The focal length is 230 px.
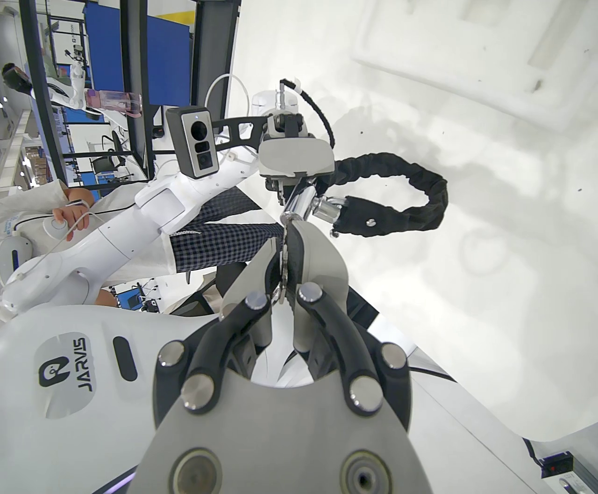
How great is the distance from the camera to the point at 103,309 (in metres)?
0.325

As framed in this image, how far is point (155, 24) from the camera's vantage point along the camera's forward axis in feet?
4.945

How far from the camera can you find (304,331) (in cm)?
8.8

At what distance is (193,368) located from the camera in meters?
0.060

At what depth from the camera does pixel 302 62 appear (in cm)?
45.7

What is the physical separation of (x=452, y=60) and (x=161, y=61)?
219.0 cm

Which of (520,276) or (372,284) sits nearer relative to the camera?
(520,276)

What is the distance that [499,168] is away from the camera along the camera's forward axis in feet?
0.913

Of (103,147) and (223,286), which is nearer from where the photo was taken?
(223,286)

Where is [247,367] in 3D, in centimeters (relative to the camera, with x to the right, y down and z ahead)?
(-1.6, 4.8, 8.2)

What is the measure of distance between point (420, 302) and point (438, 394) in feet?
3.446

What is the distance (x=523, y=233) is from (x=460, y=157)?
13.3cm

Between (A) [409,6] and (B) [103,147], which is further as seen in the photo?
(B) [103,147]

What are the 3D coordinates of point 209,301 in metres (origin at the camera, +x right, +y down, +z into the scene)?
(-0.567, 0.440, 1.541)

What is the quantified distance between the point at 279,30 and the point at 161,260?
2.617 feet

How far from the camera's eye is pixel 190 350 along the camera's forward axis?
0.239 feet

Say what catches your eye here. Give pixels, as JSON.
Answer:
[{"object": "keyhole", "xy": [285, 216]}]

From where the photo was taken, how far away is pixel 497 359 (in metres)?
0.323
